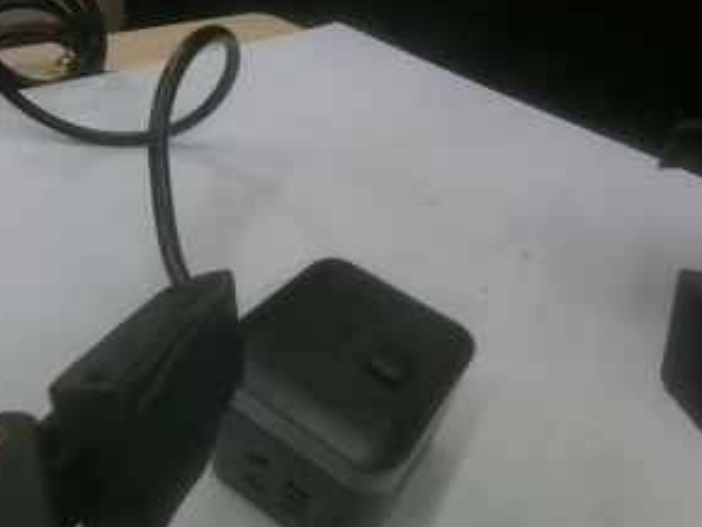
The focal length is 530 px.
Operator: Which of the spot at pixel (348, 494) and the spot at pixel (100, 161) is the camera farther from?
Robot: the spot at pixel (100, 161)
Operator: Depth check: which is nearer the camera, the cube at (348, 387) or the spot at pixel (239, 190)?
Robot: the cube at (348, 387)
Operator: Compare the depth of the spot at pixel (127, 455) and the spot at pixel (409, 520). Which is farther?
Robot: the spot at pixel (409, 520)
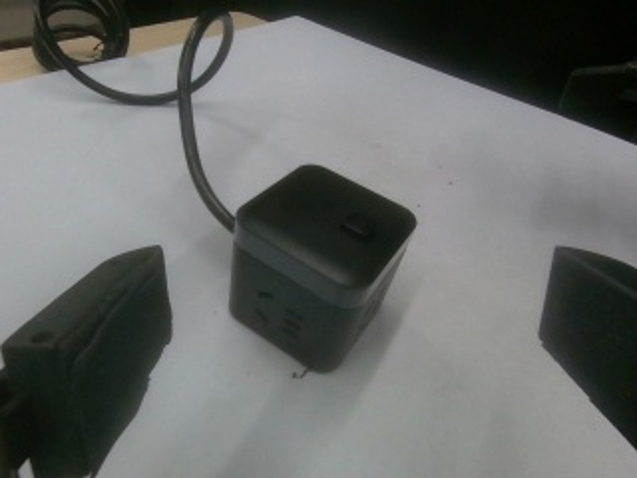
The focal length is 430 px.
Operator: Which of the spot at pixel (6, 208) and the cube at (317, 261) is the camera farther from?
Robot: the spot at pixel (6, 208)
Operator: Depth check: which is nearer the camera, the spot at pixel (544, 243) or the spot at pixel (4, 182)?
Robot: the spot at pixel (4, 182)
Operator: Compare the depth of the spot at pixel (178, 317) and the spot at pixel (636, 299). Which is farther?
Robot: the spot at pixel (178, 317)
